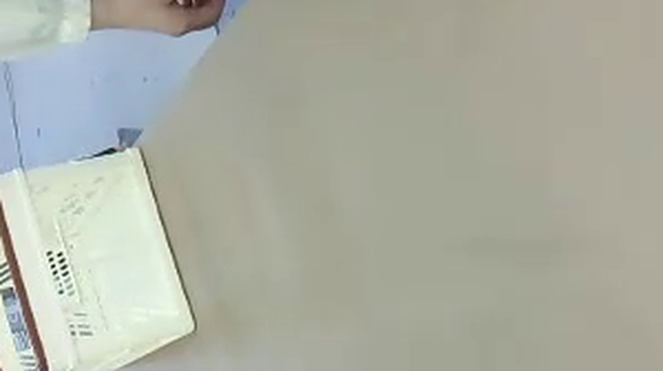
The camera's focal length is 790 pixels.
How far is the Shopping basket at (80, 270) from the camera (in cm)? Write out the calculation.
Physical span ≈ 26.2 cm
Opposite edges: (41, 169), (104, 369)
Apparent span = √((104 − 41)² + (369 − 169)²) = 210 px
Distance from the camera = focal length × physical span ÷ apparent span = 790 × 26.2 ÷ 210 = 98.6 cm
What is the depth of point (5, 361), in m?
1.240
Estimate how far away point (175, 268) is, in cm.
101.3
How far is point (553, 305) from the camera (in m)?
0.494
